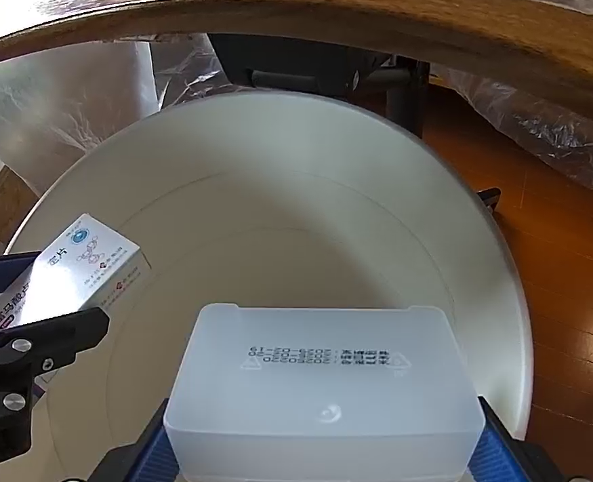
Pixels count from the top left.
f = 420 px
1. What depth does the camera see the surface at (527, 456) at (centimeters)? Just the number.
7.5
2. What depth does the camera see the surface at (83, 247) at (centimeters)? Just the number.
16.5
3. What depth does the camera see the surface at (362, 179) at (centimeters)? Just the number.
21.7
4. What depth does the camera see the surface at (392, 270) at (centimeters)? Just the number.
22.9
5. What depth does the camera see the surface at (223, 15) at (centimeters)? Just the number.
11.0
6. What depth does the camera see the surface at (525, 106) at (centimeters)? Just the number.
56.4
